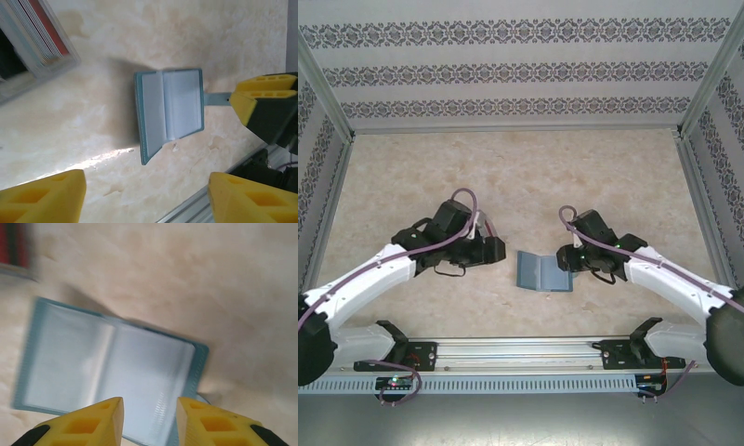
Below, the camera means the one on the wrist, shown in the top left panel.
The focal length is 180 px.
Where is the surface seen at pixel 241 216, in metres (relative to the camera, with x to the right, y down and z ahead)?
(0.034, 0.036, 0.064)

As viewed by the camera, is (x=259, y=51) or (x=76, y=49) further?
(x=259, y=51)

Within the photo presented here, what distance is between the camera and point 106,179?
0.722 ft

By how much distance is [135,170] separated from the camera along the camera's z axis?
244 millimetres

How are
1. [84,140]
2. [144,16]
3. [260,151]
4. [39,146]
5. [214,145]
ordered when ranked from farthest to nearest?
[260,151]
[214,145]
[144,16]
[84,140]
[39,146]

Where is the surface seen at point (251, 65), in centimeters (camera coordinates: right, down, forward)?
(23.2, -10.6, 40.0)

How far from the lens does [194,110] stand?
288 mm

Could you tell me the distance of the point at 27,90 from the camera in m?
0.165

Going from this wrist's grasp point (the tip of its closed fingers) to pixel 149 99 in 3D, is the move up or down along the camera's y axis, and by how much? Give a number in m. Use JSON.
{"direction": "up", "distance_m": 0.051}

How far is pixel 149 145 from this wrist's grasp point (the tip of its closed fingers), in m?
0.123

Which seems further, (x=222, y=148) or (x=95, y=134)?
(x=222, y=148)

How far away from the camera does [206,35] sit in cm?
30.3

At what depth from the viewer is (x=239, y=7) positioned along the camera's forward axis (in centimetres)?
35.2

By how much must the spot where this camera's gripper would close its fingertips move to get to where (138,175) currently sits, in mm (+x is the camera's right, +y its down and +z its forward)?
(-11, 51, 155)

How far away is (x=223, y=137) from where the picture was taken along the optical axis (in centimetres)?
36.4

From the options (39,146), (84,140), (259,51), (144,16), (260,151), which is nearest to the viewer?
(39,146)

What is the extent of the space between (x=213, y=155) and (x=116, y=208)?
0.207 m

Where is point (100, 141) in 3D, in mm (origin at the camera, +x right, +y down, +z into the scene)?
(-52, 33, 211)

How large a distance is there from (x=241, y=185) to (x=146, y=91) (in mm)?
152

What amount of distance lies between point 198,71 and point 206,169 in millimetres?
181

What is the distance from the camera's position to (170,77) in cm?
25.3

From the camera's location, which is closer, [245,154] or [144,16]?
[144,16]

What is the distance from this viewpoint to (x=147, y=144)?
0.212 meters

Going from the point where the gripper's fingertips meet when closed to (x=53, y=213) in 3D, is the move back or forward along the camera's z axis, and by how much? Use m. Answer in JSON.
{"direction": "back", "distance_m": 0.030}

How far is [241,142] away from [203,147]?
141mm

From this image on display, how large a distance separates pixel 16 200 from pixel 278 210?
89mm

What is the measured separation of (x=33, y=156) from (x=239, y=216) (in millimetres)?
177
